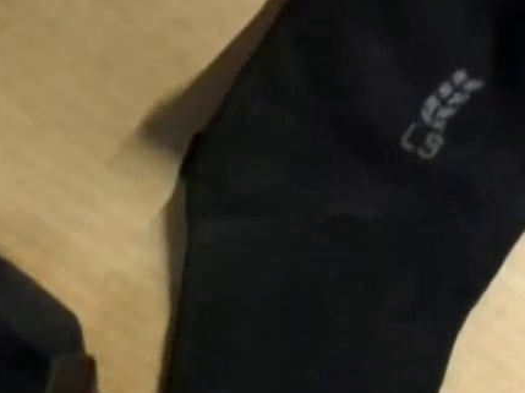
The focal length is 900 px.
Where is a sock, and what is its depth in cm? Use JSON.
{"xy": [403, 127], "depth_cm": 21.8}
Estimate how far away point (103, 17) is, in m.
0.211
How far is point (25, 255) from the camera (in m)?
0.245
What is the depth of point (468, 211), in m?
0.228
